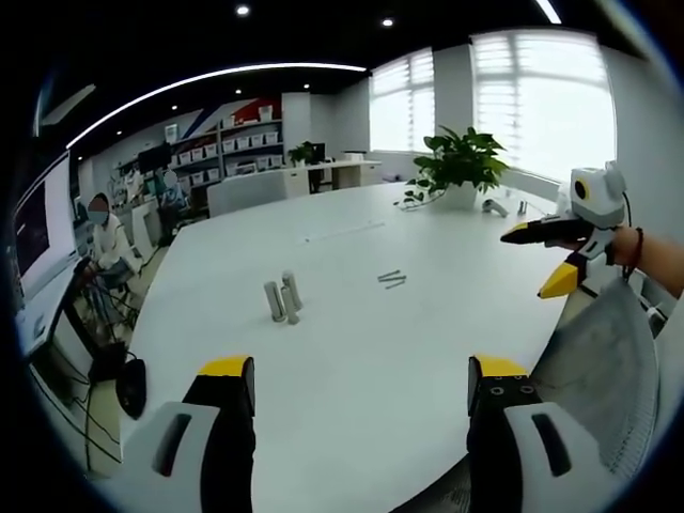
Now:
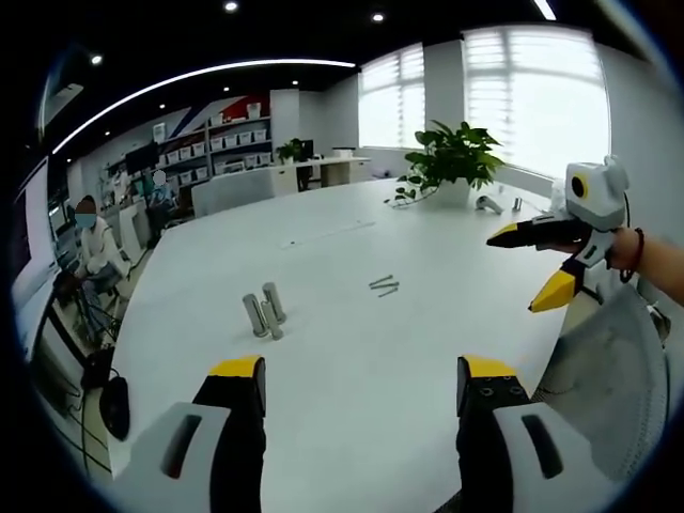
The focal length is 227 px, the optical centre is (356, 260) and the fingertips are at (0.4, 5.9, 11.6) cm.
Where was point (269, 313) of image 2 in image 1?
[288, 300]
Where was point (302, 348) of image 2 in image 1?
[316, 335]
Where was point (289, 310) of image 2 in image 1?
[305, 299]
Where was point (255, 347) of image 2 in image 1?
[273, 332]
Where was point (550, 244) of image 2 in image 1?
[558, 240]
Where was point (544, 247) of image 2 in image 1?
[552, 243]
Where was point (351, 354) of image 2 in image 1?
[360, 338]
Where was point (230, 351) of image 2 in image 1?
[248, 335]
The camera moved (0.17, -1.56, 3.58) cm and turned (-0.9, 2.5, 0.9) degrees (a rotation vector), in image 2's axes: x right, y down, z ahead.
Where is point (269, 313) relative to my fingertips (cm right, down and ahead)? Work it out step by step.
In image 1: (288, 300)
Lens distortion: too large to triangulate
Estimated depth ≈ 27.9 cm
Right of the camera ≈ -11.5 cm
Down from the camera ≈ 7.0 cm
From the fingertips = (right, down, depth) - fingertips = (-11.5, 7.0, 27.9) - (0.4, 5.9, 11.6) = (-11.9, 1.1, 16.3) cm
Would closing now pinch that exact spot? no
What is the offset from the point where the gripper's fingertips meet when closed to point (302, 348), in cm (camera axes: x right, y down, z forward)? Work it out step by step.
In image 1: (316, 335)
Lens distortion: too large to triangulate
Estimated depth ≈ 28.2 cm
Right of the camera ≈ -7.2 cm
Down from the camera ≈ 11.8 cm
From the fingertips = (right, down, depth) - fingertips = (-7.2, 11.8, 28.2) - (0.4, 5.9, 11.6) = (-7.6, 5.9, 16.6) cm
Would closing now pinch that exact spot? no
